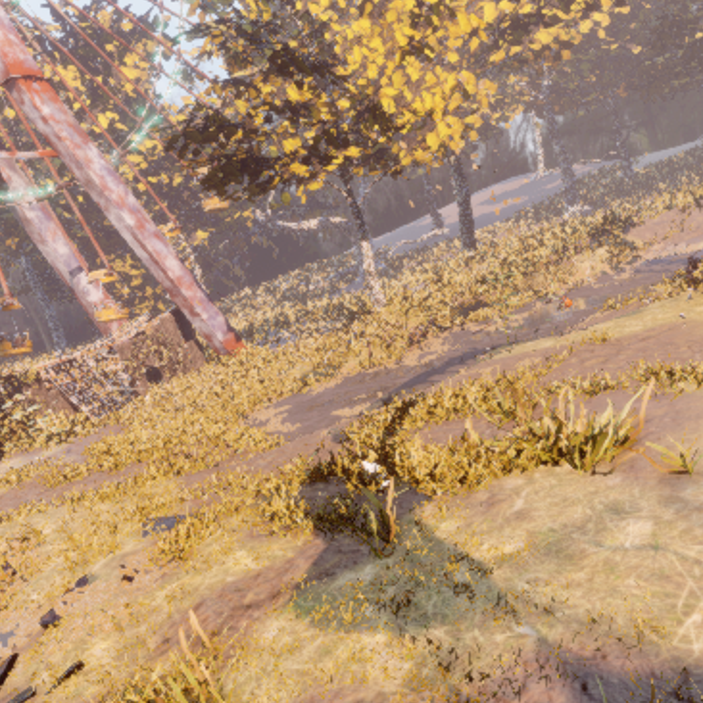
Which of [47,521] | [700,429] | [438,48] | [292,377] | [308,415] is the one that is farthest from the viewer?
[438,48]

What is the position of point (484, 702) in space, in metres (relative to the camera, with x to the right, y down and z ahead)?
(1.14, 2.99, 4.95)

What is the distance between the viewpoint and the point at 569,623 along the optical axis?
555 centimetres

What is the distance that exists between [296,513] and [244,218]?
5585 cm

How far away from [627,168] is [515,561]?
7043 cm

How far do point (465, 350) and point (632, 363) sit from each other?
10.4m

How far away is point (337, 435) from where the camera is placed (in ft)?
45.5

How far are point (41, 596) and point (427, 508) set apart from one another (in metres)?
7.08

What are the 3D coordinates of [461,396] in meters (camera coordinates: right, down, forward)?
(2.58, 1.10, 14.13)

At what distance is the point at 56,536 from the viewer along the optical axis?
42.0ft

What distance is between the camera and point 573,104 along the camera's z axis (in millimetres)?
65325

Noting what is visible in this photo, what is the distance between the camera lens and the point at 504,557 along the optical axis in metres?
7.10

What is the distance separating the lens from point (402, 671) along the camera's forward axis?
580 centimetres

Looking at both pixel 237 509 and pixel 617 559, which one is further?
pixel 237 509

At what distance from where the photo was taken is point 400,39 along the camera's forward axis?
25447mm

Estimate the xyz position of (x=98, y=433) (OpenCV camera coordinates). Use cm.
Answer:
(-1015, 341, 2512)

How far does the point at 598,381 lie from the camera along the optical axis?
12704 millimetres

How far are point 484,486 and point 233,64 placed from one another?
2832cm

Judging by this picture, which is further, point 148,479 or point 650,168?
point 650,168

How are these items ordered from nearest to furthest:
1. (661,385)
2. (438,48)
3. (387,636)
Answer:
(387,636)
(661,385)
(438,48)

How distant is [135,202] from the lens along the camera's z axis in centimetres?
3165

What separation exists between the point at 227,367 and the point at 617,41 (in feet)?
180

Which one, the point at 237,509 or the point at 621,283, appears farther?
the point at 621,283
